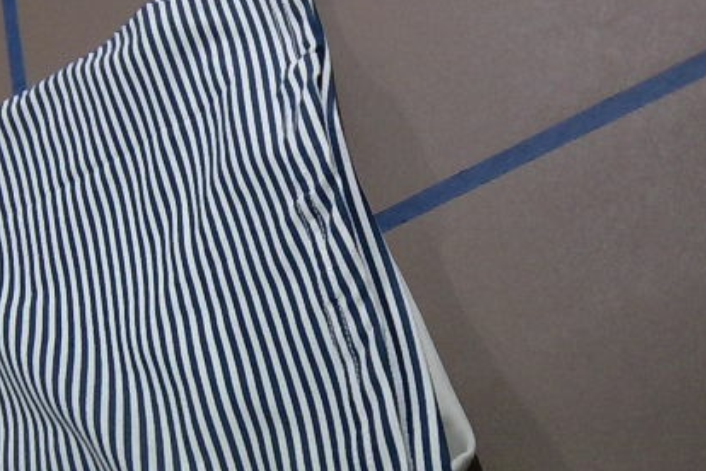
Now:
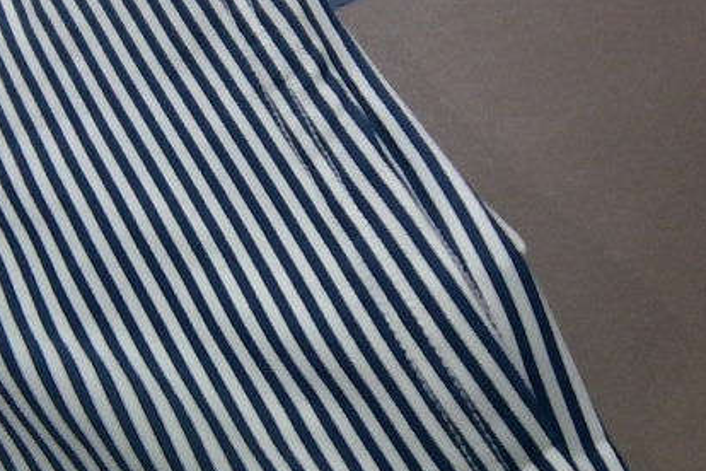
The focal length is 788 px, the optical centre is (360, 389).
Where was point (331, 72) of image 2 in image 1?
[370, 295]
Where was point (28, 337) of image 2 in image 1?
[162, 468]
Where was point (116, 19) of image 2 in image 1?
[246, 238]
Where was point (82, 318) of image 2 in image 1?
[196, 458]
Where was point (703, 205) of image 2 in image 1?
[633, 425]
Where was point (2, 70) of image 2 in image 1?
[174, 272]
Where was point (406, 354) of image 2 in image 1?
out of view
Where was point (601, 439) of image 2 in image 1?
out of view
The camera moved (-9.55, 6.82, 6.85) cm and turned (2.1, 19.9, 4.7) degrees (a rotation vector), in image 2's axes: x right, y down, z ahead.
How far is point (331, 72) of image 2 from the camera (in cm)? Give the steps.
Match in image 1: (370, 295)
Lens distortion: small
Without the rotation = (370, 295) rotated by (-2.1, -19.9, -4.7) degrees = (80, 331)
Disparity in y = 331 - 72 = 259 px
Pixels from centre = 331 - 389 = -58 px
Depth = (focal length × move down - pixels from centre × move ahead) / disparity = (788 × 6.82 - (-58) × 6.85) / 259 = (5374.16 - (-397.3)) / 259 = 5771.46 / 259 = 22.3 cm
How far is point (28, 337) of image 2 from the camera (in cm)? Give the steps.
Match in image 1: (162, 468)
Lens distortion: small
Without the rotation = (162, 468) rotated by (-2.1, -19.9, -4.7) degrees = (-163, 545)
Disparity in y = 545 - 337 = 208 px
Pixels from centre = 545 - 389 = 156 px
Depth = (focal length × move down - pixels from centre × move ahead) / disparity = (788 × 6.82 - 156 × 6.85) / 208 = (5374.16 - 1068.6) / 208 = 4305.56 / 208 = 20.7 cm
